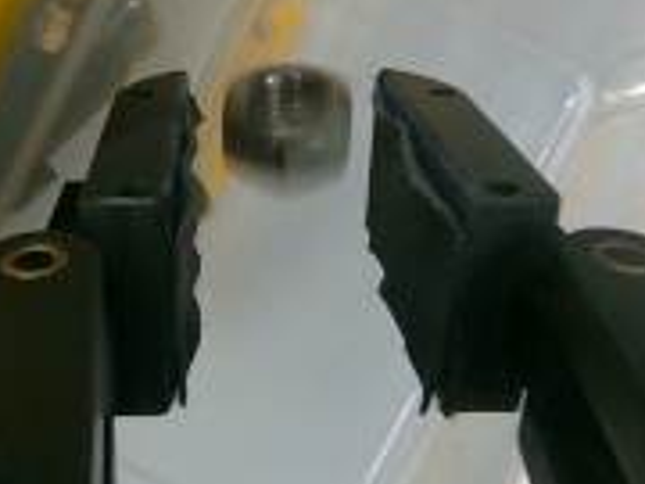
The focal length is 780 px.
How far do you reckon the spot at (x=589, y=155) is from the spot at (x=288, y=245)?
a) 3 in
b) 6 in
b)

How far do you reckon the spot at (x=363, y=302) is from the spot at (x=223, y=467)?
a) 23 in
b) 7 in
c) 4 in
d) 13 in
c)

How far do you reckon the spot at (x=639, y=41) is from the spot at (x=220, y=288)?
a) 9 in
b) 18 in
a)

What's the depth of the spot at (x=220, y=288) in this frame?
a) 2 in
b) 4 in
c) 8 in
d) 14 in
d)

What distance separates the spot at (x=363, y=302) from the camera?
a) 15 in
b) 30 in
a)

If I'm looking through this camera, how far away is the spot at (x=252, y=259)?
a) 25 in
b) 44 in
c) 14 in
c)

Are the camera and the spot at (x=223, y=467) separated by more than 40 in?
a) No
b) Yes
a)

